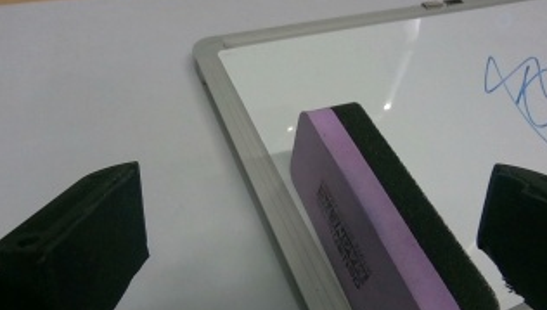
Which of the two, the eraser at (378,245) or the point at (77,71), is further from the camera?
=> It would be the point at (77,71).
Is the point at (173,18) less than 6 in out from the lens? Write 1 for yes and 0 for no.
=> 0
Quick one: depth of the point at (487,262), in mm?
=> It's roughly 184 mm from the lens.
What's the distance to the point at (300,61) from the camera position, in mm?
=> Close to 282 mm.
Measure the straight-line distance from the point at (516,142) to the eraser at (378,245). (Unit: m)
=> Somewhere around 0.166 m.
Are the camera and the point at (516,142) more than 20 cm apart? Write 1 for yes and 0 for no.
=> 1
